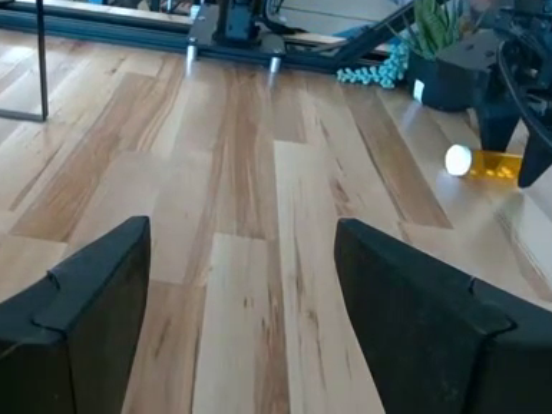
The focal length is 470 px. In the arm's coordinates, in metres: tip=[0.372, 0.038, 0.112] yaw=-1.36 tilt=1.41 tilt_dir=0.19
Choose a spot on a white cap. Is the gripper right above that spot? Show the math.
White cap: pixel (459, 156)
Where the gripper would land: below the picture
Offset right in the picture: about 0.227 m
Offset up in the picture: about 0.280 m
Picture right, in the arm's axes = (cos(yaw), sin(yaw)) = (cos(-1.36), sin(-1.36)) = (0.209, -0.978)
Picture up, in the arm's axes = (-sin(yaw), cos(yaw)) = (0.978, 0.209)
Move = offset right * picture right + offset up * picture up = 0.227 * (0.209, -0.978) + 0.280 * (0.978, 0.209) = (0.321, -0.163) m
Goal = tip + move = (0.372, 0.038) + (0.321, -0.163) = (0.693, -0.125) m
Distance to move = sqrt(0.321^2 + (-0.163)^2) = 0.360 m
Lined up (within 0.02 m)? 0.360 >= 0.02, so no
